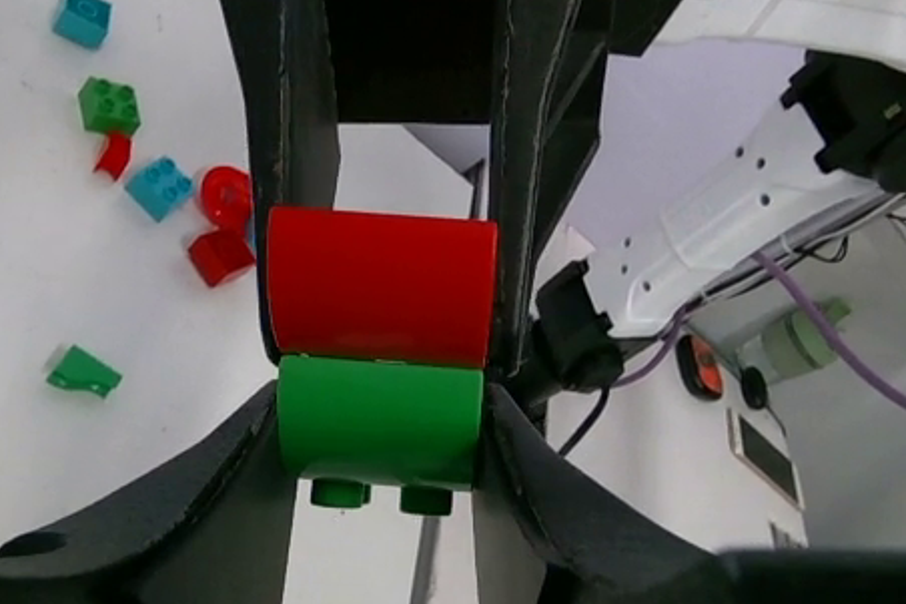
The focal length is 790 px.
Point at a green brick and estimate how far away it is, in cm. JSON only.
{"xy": [107, 103], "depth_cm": 51.3}
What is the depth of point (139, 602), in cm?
6.3
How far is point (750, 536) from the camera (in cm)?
88.2
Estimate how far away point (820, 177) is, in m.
0.434
